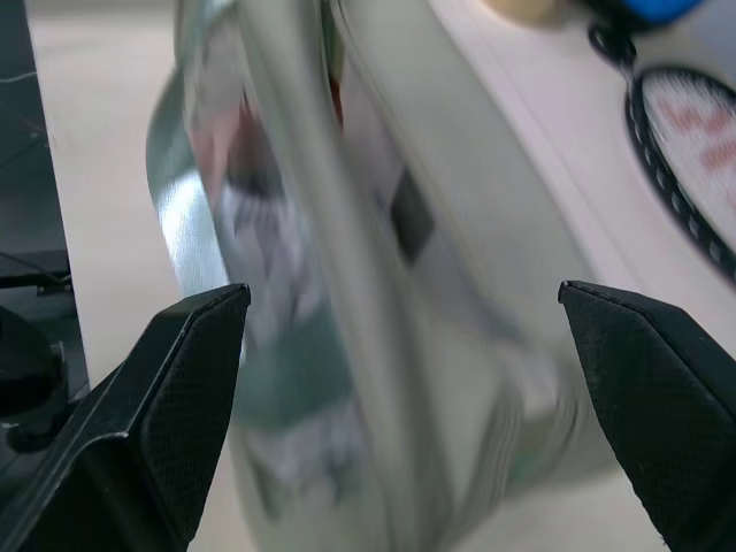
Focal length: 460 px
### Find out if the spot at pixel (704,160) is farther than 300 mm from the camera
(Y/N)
Y.

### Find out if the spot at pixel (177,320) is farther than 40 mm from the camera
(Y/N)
Y.

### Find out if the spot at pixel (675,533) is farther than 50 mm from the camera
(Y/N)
Y.

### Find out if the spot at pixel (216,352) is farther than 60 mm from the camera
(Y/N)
Y.

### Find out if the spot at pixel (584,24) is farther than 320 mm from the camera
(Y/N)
Y.

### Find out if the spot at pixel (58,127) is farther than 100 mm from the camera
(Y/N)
Y.

